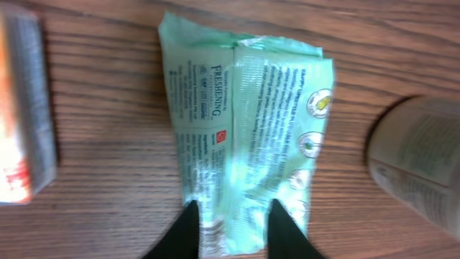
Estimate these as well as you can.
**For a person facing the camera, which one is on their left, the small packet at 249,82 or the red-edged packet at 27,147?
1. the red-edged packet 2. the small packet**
2.

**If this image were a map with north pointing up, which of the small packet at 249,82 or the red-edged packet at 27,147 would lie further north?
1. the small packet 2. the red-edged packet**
1.

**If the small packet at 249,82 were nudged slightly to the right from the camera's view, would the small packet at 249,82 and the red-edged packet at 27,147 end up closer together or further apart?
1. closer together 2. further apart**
2.

